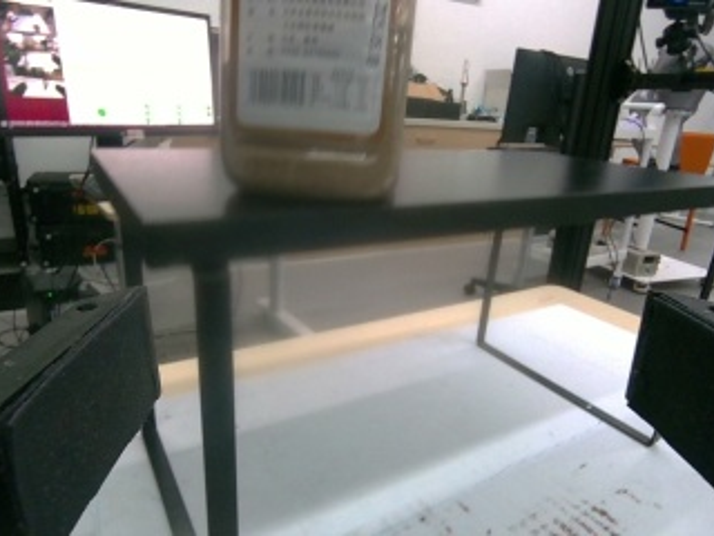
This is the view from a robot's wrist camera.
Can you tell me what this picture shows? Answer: A clear container with brownish contents and a printed label stands on a small black table, between two dark gripper jaws, in a room with monitors and other equipment behind.
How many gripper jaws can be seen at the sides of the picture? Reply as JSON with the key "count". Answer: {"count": 2}
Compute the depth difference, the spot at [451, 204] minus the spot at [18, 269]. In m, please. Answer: -2.249m
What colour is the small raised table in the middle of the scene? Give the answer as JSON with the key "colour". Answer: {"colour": "black"}
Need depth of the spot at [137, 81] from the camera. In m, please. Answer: 1.367m
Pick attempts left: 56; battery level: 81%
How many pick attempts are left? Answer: 56 pick attempts
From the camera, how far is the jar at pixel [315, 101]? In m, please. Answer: 0.165m
